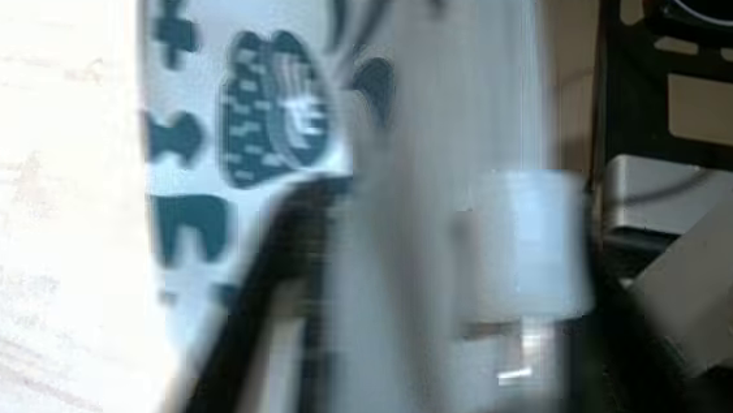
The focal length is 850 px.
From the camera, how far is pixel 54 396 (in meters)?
0.30

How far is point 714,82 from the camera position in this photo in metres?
0.58

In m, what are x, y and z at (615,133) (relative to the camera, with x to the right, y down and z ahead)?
(0.160, -0.047, 0.550)

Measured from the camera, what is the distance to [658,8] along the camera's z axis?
587mm

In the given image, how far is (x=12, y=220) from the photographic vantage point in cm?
32.5

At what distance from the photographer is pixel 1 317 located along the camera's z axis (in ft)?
1.01

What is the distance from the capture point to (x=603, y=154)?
21.54 inches

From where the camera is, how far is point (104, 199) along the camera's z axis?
0.33m

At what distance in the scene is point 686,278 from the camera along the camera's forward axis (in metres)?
0.39

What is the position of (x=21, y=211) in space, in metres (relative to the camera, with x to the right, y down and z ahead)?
(-0.134, 0.002, 0.327)

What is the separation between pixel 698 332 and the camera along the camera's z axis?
15.05 inches
